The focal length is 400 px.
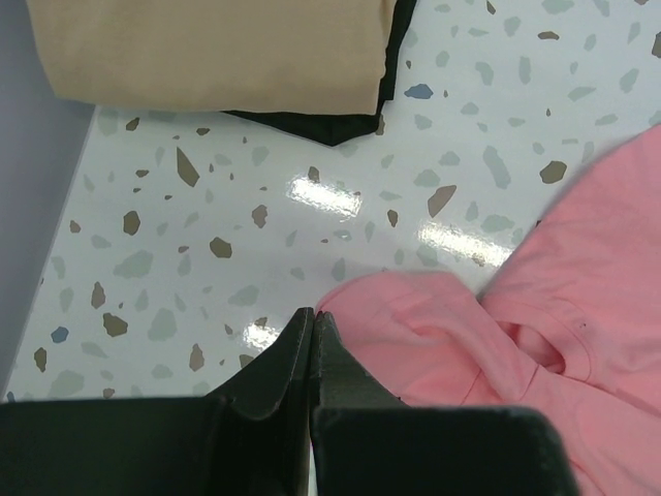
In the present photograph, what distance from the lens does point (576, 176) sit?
0.278m

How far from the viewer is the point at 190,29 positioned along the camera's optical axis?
24.4 centimetres

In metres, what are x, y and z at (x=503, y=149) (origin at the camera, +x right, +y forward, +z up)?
(0.118, 0.283, 0.072)

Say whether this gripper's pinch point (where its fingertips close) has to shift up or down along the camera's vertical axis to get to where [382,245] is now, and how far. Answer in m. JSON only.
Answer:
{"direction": "up", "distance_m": 0.029}

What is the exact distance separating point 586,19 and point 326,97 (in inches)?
7.61

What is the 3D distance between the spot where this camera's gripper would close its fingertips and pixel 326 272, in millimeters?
149

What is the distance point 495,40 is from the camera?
0.283m

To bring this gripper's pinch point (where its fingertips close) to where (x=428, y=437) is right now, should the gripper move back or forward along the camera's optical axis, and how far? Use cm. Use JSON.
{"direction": "back", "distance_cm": 11.7}

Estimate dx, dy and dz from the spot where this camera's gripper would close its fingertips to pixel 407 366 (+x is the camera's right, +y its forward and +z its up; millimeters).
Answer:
(55, 119, -52)

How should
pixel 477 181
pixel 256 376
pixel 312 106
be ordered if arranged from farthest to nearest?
pixel 477 181 → pixel 312 106 → pixel 256 376

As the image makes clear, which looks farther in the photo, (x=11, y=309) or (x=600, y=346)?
(x=11, y=309)

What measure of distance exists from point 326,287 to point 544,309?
15.4cm

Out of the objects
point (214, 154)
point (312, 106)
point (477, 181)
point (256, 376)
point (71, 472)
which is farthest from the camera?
point (214, 154)

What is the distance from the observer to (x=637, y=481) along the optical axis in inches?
10.18

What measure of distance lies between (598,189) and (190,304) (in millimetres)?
306

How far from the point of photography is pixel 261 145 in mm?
302

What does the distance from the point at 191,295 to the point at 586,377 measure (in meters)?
0.285

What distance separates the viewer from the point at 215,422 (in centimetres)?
3.5

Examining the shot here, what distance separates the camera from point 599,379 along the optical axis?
26.7cm

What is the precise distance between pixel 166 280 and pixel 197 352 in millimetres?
61

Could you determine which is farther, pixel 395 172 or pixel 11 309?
pixel 11 309

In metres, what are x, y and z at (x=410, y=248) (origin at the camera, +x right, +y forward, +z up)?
(0.053, 0.291, 0.002)

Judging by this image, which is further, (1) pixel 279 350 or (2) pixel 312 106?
(2) pixel 312 106

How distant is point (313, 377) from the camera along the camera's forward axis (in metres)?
0.085

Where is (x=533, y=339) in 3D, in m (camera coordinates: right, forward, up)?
(0.134, 0.274, -0.060)

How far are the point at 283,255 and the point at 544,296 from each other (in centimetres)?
18.9

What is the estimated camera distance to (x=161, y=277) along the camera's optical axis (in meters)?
0.311
